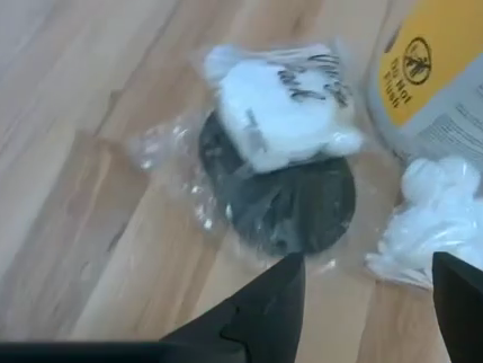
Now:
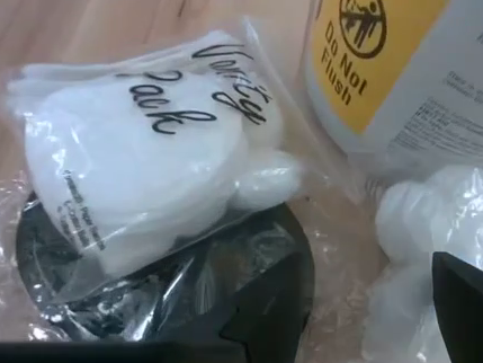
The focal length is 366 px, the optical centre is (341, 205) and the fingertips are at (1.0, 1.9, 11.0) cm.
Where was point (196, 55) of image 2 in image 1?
[311, 58]
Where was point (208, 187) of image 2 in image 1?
[316, 136]
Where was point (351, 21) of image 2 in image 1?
[410, 63]
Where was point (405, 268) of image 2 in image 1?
[414, 207]
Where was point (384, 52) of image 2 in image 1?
[425, 84]
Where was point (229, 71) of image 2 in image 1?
[331, 73]
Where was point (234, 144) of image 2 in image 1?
[331, 116]
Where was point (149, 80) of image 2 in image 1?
[287, 69]
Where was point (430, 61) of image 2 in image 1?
[450, 95]
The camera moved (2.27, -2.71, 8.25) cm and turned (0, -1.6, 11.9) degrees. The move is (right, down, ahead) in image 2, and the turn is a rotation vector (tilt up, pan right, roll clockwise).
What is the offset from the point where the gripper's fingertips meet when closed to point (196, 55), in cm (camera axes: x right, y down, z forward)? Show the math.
Match in image 1: (311, 58)
Lens distortion: small
Corrected for the turn = (311, 58) rotated by (0, 1.6, -11.9) degrees = (292, 67)
Disparity in x = 292 - 196 = 96 px
Pixels from centre = 292 - 341 = -49 px
Depth = (focal length × move right - pixels from centre × move ahead) / disparity = (366 × 2.27 - (-49) × 8.25) / 96 = (830.82 - (-404.25)) / 96 = 1235.07 / 96 = 12.9 cm
Right of the camera = (x - centre x) × depth / focal length = (196 - 341) × 12.9 / 366 = -5.1 cm
Down from the camera = (y - centre y) × depth / focal length = (55 - 205) × 12.9 / 366 = -5.3 cm
Offset = (right, down, depth) - fingertips = (-5.1, -5.3, 12.9) - (1.0, 1.9, 11.0) = (-6.1, -7.2, 1.9) cm
If I closed now, would that point be between the fingertips? no
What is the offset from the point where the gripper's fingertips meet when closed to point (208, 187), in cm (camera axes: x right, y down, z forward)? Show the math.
Match in image 1: (316, 136)
Lens distortion: small
Corrected for the turn = (316, 136) rotated by (0, 1.6, -11.9) degrees = (313, 142)
Disparity in x = 313 - 208 = 105 px
Pixels from centre = 313 - 341 = -28 px
Depth = (focal length × move right - pixels from centre × move ahead) / disparity = (366 × 2.27 - (-28) × 8.25) / 105 = (830.82 - (-231)) / 105 = 1061.82 / 105 = 10.1 cm
Right of the camera = (x - centre x) × depth / focal length = (208 - 341) × 10.1 / 366 = -3.7 cm
Down from the camera = (y - centre y) × depth / focal length = (187 - 205) × 10.1 / 366 = -0.5 cm
Offset = (right, down, depth) - fingertips = (-3.7, -0.5, 10.1) - (1.0, 1.9, 11.0) = (-4.7, -2.4, -0.9) cm
If I closed now, would that point be between the fingertips? no
